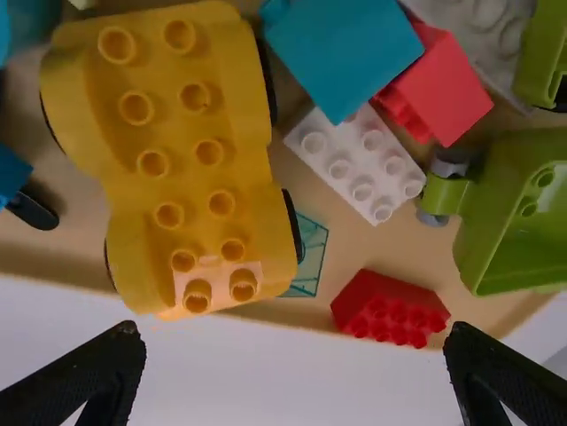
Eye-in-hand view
The arm nudges the red block at <456, 84> directly toward the teal block at <346, 49>. In which image direction does the red block at <456, 84> move, left or right? Left
A horizontal scan of the image sees the red block at <456, 84> before the teal block at <346, 49>. At which edge, left or right, does the scan finish? Left
Which has less clearance from the photo's top edge, the white studded brick at <353, 168> or the teal block at <346, 49>? The teal block
For someone standing behind the camera and looking the same way, is the smaller-looking red brick at <394, 313> to their right or left? Right
A list sorted from nearest to farthest from the camera puts the red block at <456, 84> before the smaller-looking red brick at <394, 313>. Is that order correct or wrong? Correct
